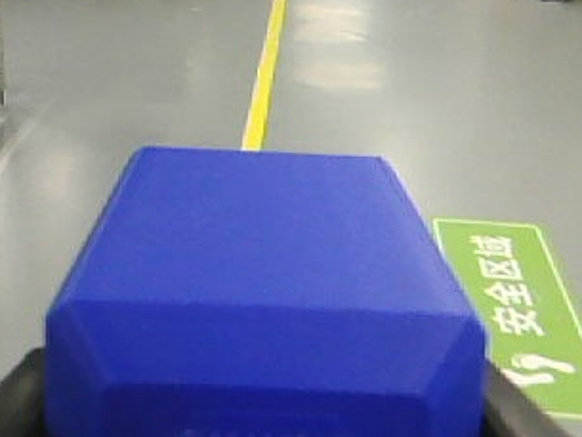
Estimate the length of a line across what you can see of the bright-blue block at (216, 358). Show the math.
True size ≈ 4.5 cm
Endpoints: (49, 344), (482, 381)
Size in pixels = √((482 − 49)² + (381 − 344)²) = 435 px
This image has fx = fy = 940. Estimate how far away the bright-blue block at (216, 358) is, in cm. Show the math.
Depth = focal length × true size / size in pixels = 940 × 4.5 / 435 = 9.7 cm
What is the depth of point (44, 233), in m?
2.208
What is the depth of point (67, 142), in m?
2.696
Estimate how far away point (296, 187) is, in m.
0.135
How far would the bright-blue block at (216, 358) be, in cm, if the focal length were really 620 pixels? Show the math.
Depth = focal length × true size / size in pixels = 620 × 4.5 / 435 = 6.4 cm
